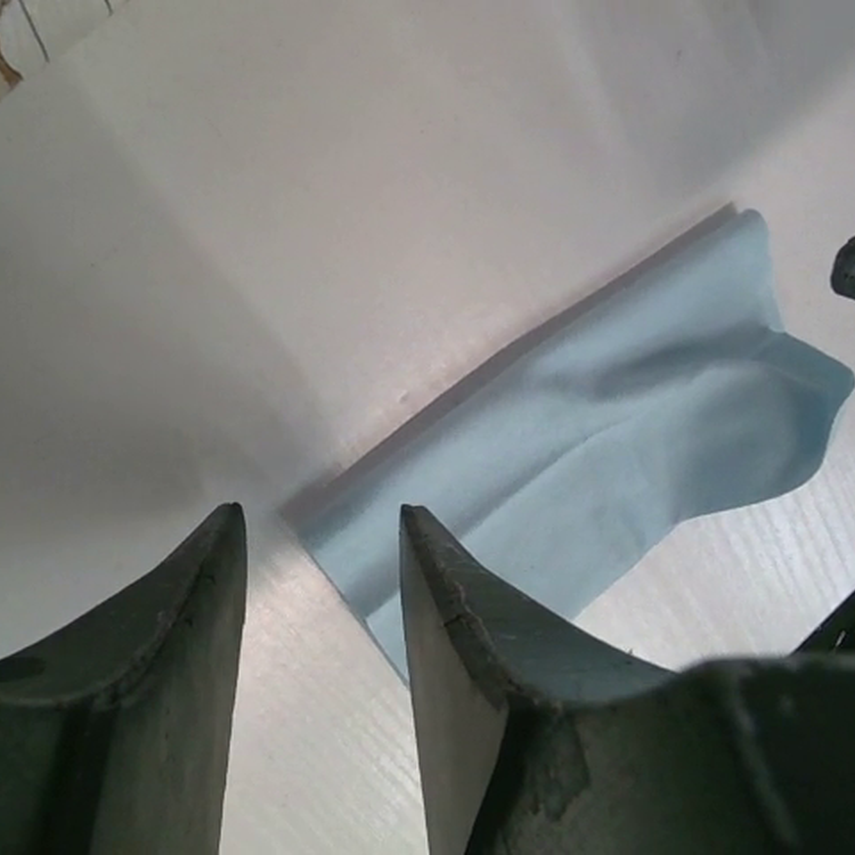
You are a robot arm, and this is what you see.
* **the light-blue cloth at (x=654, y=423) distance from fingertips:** 3.7 in
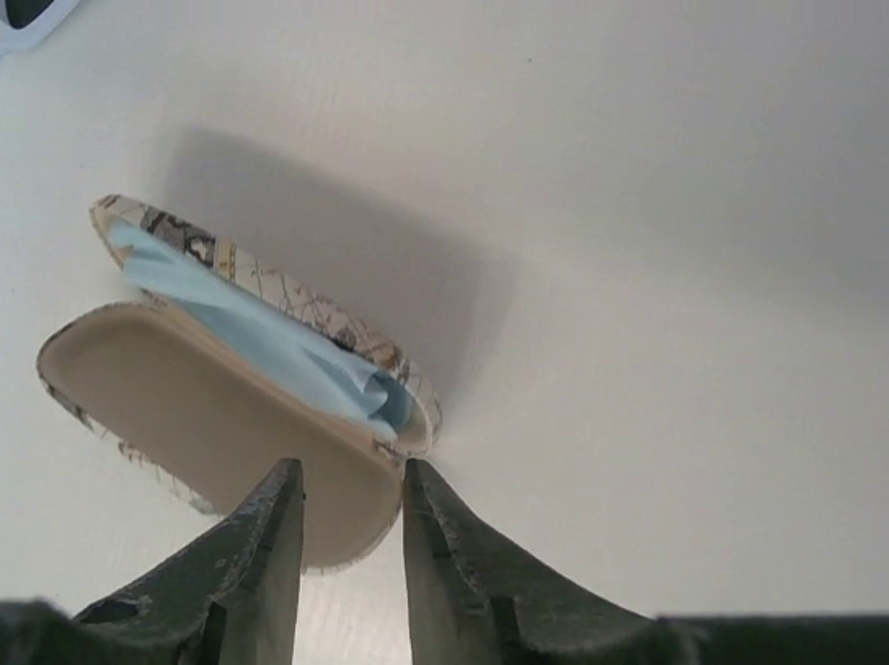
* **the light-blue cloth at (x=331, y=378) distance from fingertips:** 3.4 in
